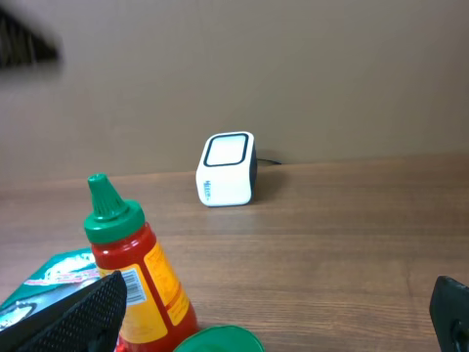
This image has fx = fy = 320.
[request] Which way, right or left in the camera view, would the green packet at (x=67, y=273) need to slide to close the horizontal gap with the bottle at (x=160, y=318)?
(A) right (B) left
[reply] (A)
[request] Would it be wrong to deny that the bottle at (x=160, y=318) is to the left of the green packet at (x=67, y=273), from the camera's perspective?
(A) yes (B) no
[reply] (B)
[request] If you set aside whichever of the green packet at (x=67, y=273) and the bottle at (x=160, y=318) is farther from the camera, is the bottle at (x=160, y=318) what remains?
(A) yes (B) no
[reply] (A)
